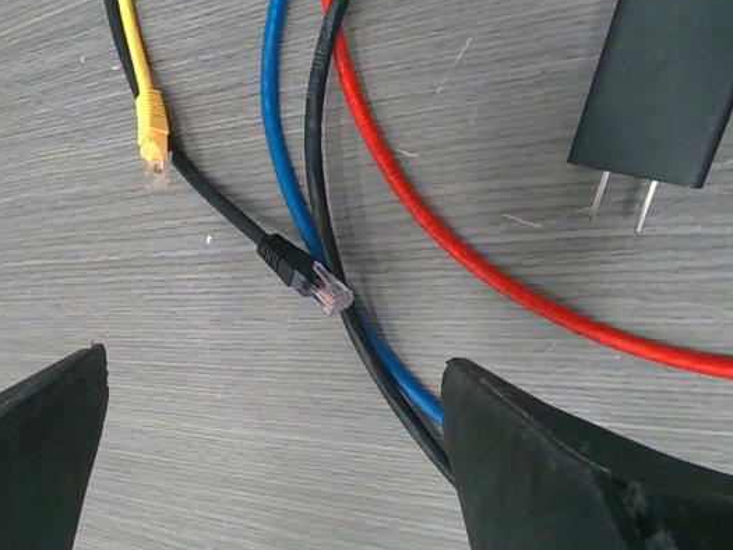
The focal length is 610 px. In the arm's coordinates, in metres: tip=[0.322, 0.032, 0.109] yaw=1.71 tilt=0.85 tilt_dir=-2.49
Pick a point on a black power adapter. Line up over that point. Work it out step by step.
Black power adapter: pixel (689, 32)
Spot straight below the gripper: (395, 304)
Offset right in the image ≈ 0.084 m
Offset up in the image ≈ 0.084 m
Image right, in the arm's axes = (cos(yaw), sin(yaw)) = (cos(1.71), sin(1.71)) = (-0.139, 0.990)
Image up, in the arm's axes = (-sin(yaw), cos(yaw)) = (-0.990, -0.139)
Move = offset right × image right + offset up × image up = 0.084 × (-0.139, 0.990) + 0.084 × (-0.990, -0.139) = (-0.095, 0.071) m
Target = tip + move = (0.322, 0.032) + (-0.095, 0.071) = (0.227, 0.103) m
Length of the move = √((-0.095)² + 0.071²) = 0.119 m
Lined up already (within 0.02 m)? 0.119 ≥ 0.02, so no
